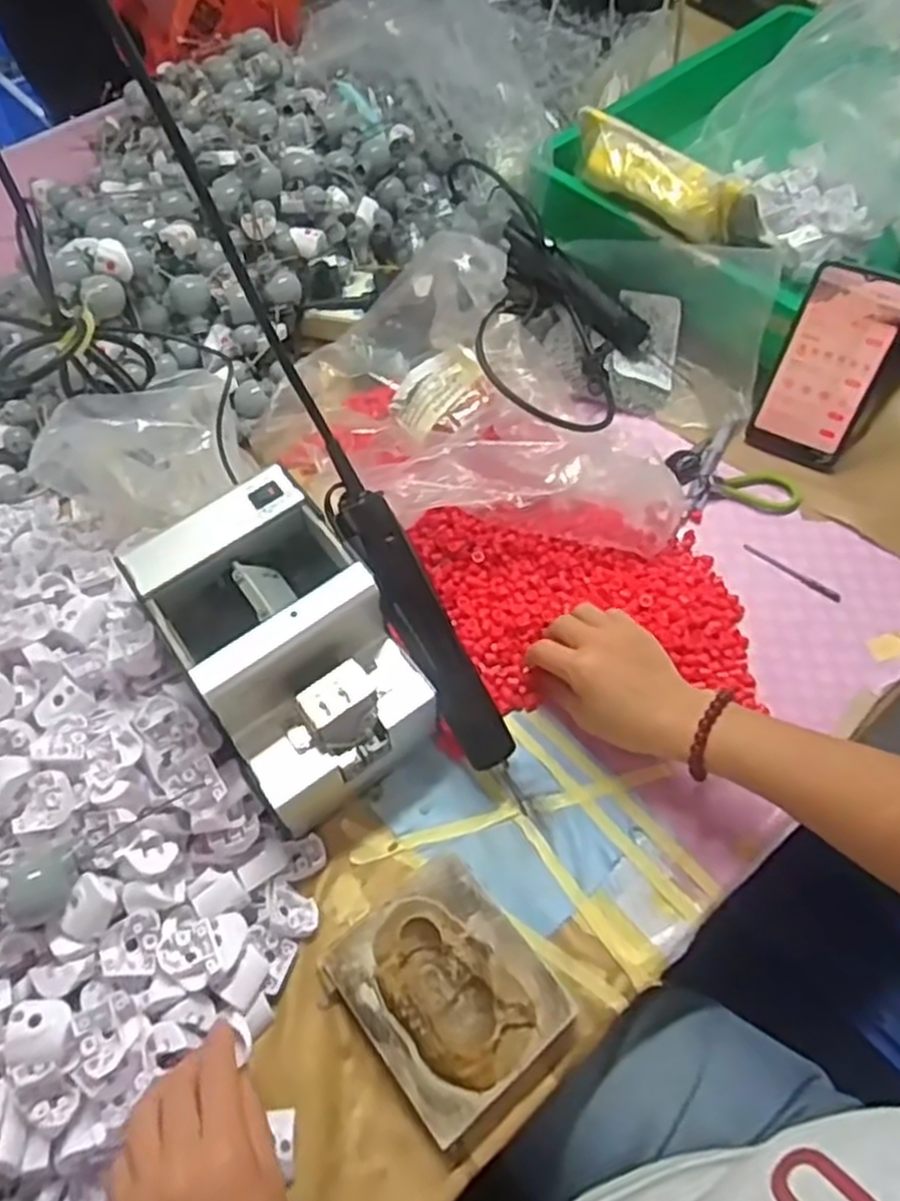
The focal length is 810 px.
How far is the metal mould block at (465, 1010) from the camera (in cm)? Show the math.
Opposite edges: (368, 913), (516, 1104)
Real span ≈ 14.4 cm
Span in pixels = √((516 − 368)² + (1104 − 913)²) = 242 px
Distance = focal length × real span / span in pixels = 810 × 14.4 / 242 = 48.2 cm
